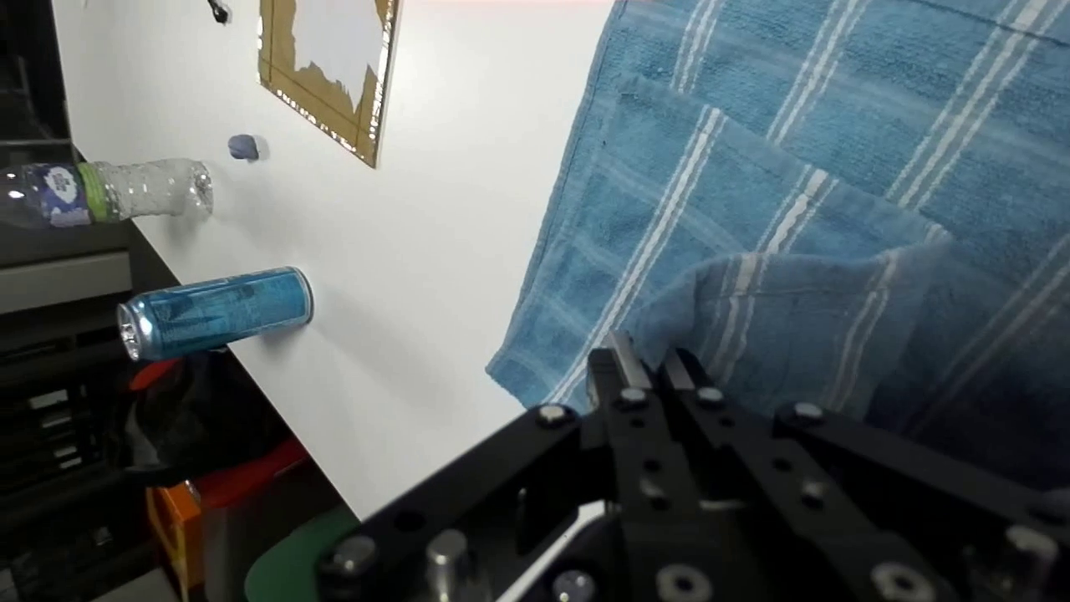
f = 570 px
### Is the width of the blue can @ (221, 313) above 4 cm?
Yes.

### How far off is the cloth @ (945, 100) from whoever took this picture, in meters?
Approximately 0.220 m.

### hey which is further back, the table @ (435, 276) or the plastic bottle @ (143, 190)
The plastic bottle.

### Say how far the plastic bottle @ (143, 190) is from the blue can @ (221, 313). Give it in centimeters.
Approximately 25.9 cm.

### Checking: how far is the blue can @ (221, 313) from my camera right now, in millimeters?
Approximately 552 mm.

